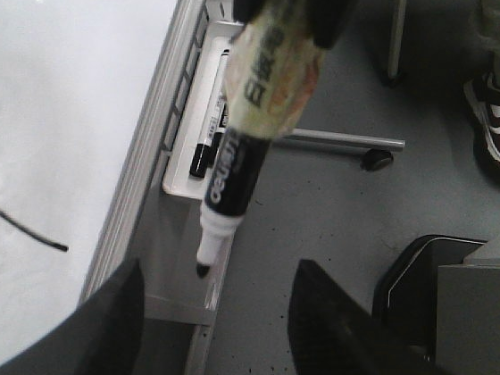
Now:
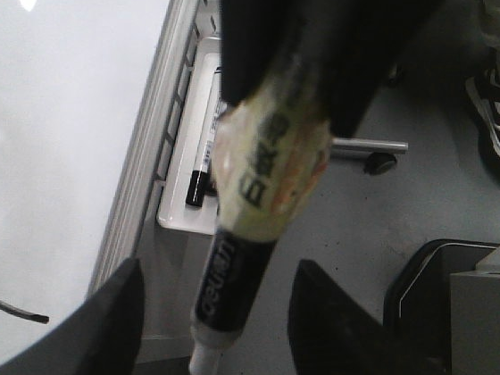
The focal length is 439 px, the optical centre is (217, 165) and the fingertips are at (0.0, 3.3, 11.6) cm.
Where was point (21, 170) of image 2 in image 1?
[49, 117]
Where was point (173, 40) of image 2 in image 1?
[187, 11]
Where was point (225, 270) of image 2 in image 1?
[230, 162]
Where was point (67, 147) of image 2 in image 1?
[88, 101]
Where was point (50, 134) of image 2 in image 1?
[74, 89]
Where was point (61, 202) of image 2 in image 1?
[81, 147]
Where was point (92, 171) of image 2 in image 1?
[109, 124]
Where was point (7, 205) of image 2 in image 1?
[36, 145]
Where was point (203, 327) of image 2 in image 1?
[210, 214]
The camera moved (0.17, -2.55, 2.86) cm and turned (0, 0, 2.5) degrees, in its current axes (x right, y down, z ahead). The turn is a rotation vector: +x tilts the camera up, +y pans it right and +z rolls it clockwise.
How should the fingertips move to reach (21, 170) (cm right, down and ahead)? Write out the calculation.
Same point in image 1: (49, 117)
Lens distortion: small
Corrected for the turn = (49, 117) rotated by (0, 0, -2.5) degrees = (47, 124)
Disparity in y = 124 - 170 = -46 px
Pixels from centre = 124 - 165 = -41 px
Depth = (focal length * move down - pixels from centre * move ahead) / disparity = (439 * (-2.55) - (-41) * 2.86) / (-46) = (-1119.45 - (-117.26)) / (-46) = -1002.19 / (-46) = 21.8 cm
Right of the camera = (x - centre x) * depth / focal length = (21 - 217) * 21.8 / 439 = -9.7 cm
Down from the camera = (y - centre y) * depth / focal length = (170 - 165) * 21.8 / 439 = 0.2 cm
From the fingertips = (right, down, depth) - fingertips = (-9.7, 0.2, 21.8) - (0.0, 3.3, 11.6) = (-9.7, -3.1, 10.2) cm
Between the fingers? no
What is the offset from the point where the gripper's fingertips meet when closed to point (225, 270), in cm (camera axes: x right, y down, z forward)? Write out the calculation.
Same point in image 1: (230, 162)
Lens distortion: small
Corrected for the turn = (230, 162) rotated by (0, 0, -2.5) degrees = (230, 161)
Disparity in y = 161 - 270 = -109 px
Pixels from centre = 161 - 165 = -4 px
Depth = (focal length * move down - pixels from centre * move ahead) / disparity = (439 * (-2.55) - (-4) * 2.86) / (-109) = (-1119.45 - (-11.44)) / (-109) = -1108.01 / (-109) = 10.2 cm
Right of the camera = (x - centre x) * depth / focal length = (225 - 217) * 10.2 / 439 = 0.2 cm
Down from the camera = (y - centre y) * depth / focal length = (270 - 165) * 10.2 / 439 = 2.4 cm
From the fingertips = (right, down, depth) - fingertips = (0.2, 2.4, 10.2) - (0.0, 3.3, 11.6) = (0.2, -0.9, -1.4) cm
Between the fingers? maybe
